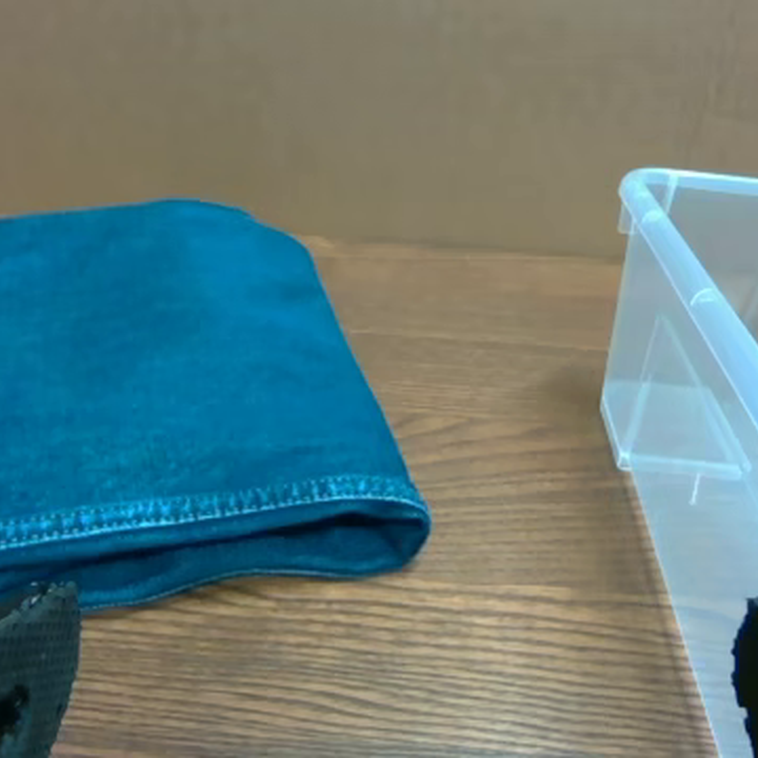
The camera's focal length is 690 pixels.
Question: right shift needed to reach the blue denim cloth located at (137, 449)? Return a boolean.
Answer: False

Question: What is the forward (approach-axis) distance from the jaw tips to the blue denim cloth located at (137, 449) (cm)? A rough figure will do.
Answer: 16 centimeters.

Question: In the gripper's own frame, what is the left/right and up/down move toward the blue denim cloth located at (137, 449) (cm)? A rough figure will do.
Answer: 11 centimeters to the left and 7 centimeters down.

